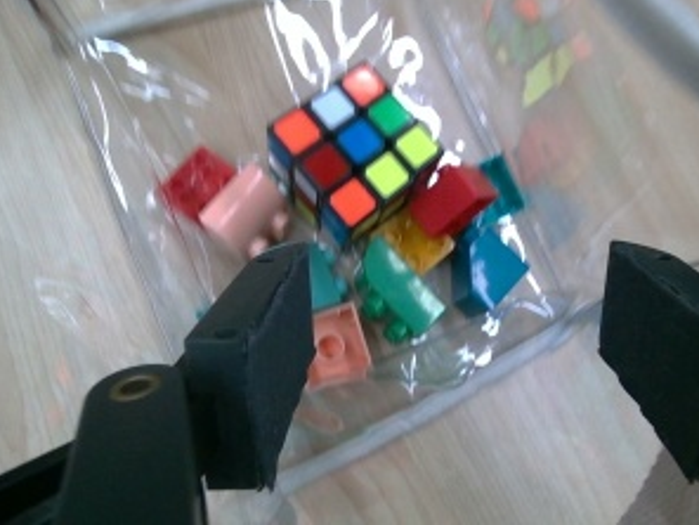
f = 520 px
Prompt: Which 3D move takes the colour puzzle cube near (355, 152) to the green hollow brick near (400, 301), stated as camera left/right, up/down and forward/back distances?
(A) 18 mm right / 64 mm down / 16 mm forward
(B) 18 mm right / 64 mm up / 16 mm forward
Response: A

Prompt: Is the width of the green hollow brick near (400, 301) greater than 60 mm?
(A) Yes
(B) No
Response: B

